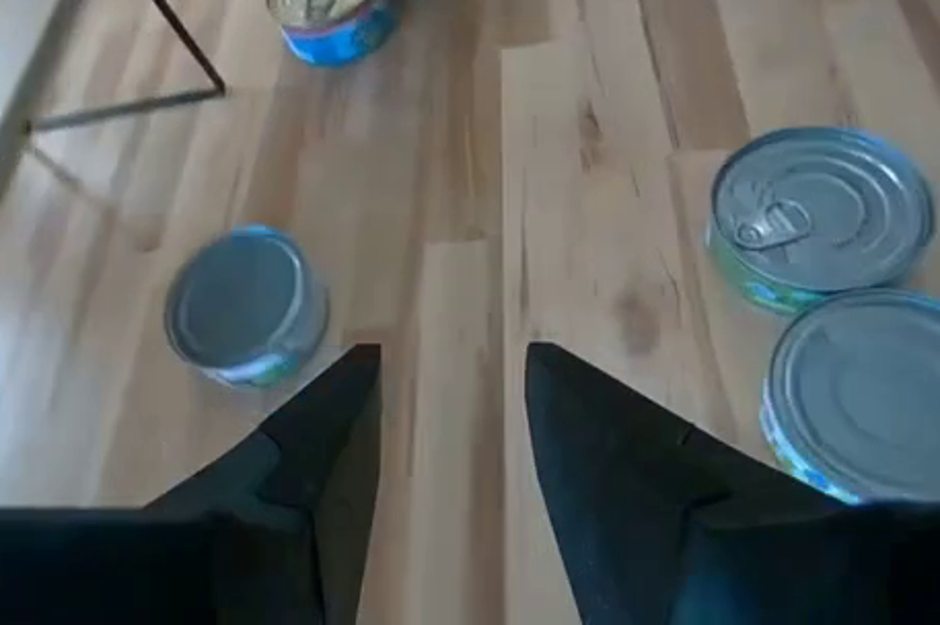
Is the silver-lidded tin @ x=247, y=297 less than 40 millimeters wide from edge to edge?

No

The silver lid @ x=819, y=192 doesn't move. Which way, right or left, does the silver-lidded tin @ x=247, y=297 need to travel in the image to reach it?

right

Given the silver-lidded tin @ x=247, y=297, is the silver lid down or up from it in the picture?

up

